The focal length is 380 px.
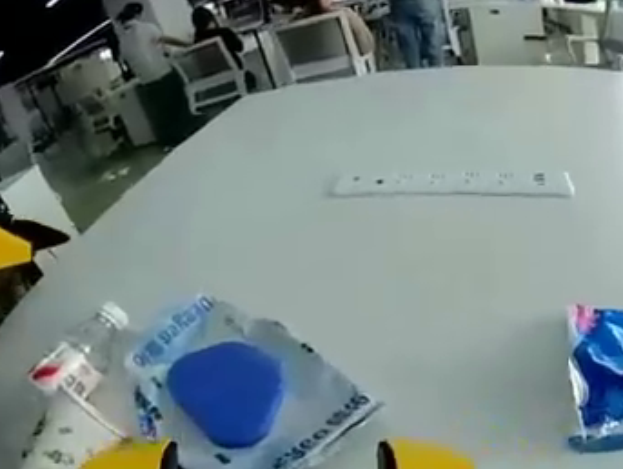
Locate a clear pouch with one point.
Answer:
[246,402]

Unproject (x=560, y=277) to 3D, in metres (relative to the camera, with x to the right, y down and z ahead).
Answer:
(0.214, 0.030, 0.277)

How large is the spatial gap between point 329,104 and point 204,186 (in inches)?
13.92

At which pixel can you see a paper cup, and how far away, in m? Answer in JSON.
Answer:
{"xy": [66, 448], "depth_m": 0.192}

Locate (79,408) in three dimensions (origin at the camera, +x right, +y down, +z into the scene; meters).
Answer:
(-0.161, 0.120, 0.212)

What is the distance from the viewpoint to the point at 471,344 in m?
0.254

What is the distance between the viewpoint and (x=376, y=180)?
47.7 centimetres

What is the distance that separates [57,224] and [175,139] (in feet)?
6.251

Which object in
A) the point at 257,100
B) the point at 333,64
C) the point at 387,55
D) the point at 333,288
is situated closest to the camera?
the point at 333,288

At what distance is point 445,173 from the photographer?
0.451 metres

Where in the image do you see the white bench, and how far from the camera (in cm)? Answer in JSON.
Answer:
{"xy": [485, 266], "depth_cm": 31.2}

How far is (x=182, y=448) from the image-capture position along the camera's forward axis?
8.25 inches

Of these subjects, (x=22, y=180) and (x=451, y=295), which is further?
(x=22, y=180)

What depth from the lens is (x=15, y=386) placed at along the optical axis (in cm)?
32.4

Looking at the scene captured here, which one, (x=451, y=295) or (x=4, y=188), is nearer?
(x=451, y=295)

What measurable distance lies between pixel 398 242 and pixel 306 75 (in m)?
2.098

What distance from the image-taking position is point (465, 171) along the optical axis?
444 mm

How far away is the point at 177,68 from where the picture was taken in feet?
9.147

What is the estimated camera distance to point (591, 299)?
248mm

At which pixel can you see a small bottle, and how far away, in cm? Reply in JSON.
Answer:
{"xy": [84, 360], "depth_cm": 28.4}

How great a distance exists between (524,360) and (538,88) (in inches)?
25.57
